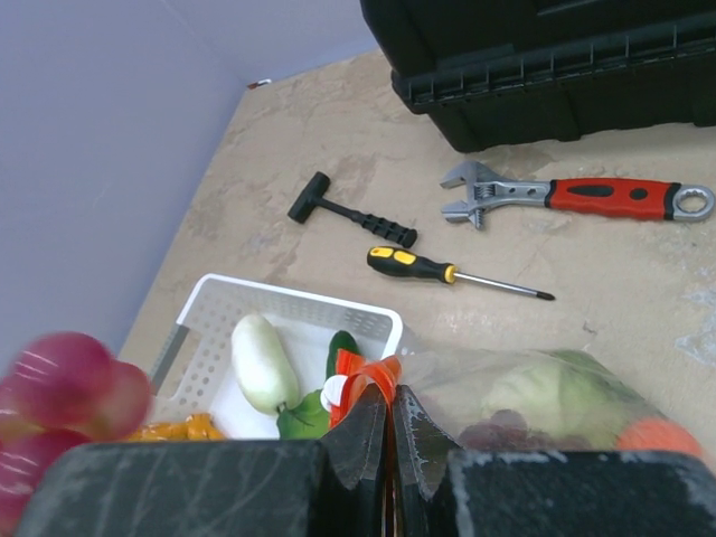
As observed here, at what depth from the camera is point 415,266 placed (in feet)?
1.58

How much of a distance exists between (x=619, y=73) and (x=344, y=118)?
0.43 meters

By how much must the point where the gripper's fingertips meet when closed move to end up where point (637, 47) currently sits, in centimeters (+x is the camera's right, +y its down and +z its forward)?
(19.2, -19.8, 18.9)

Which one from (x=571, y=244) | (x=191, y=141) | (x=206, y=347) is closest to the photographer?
(x=571, y=244)

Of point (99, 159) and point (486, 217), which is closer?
point (486, 217)

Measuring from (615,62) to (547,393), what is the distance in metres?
0.25

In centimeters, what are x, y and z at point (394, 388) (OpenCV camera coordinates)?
(1.0, 3.2, 13.0)

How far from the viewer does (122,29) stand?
79.9cm

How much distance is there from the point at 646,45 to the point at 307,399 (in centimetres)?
41.2

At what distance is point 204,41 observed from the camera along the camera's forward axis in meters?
0.91

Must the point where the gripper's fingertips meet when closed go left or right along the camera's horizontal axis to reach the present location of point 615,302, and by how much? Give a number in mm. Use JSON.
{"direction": "right", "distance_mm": 198}

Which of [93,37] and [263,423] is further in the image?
[93,37]

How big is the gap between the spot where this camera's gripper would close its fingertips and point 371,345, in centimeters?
34.9

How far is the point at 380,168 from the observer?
0.62 metres

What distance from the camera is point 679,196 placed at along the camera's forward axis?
0.37m

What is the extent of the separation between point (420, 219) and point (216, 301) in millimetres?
255

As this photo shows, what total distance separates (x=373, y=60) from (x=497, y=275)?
17.91 inches

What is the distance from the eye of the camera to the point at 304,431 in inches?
17.70

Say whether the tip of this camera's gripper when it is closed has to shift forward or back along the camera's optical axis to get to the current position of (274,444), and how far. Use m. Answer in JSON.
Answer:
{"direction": "back", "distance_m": 0.111}

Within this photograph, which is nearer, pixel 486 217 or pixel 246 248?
pixel 486 217

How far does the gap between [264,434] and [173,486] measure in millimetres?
519

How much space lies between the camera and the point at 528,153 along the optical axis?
19.43 inches

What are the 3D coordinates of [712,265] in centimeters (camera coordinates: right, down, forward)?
(26.8, -0.2, 34.4)

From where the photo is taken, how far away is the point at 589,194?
0.41 m

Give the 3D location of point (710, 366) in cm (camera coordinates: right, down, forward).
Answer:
(24.6, 6.8, 31.6)

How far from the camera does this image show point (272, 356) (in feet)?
1.66

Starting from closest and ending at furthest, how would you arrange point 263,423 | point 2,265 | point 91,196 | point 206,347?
point 263,423 → point 206,347 → point 2,265 → point 91,196
